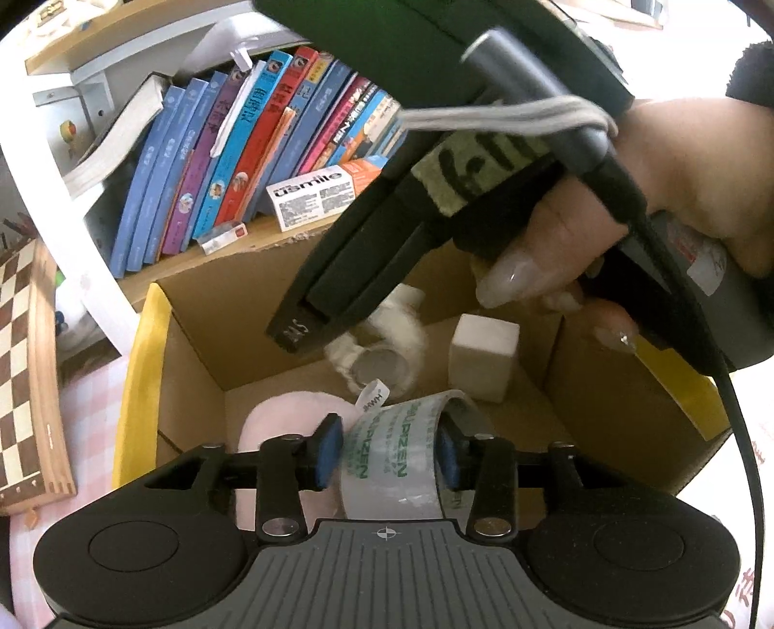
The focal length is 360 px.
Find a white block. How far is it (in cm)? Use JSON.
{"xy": [482, 352], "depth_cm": 21.0}
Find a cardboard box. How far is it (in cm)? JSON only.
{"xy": [202, 363], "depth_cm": 24.4}
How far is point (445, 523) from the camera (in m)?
0.06
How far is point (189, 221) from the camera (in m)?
0.35
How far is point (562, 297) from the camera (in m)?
0.10
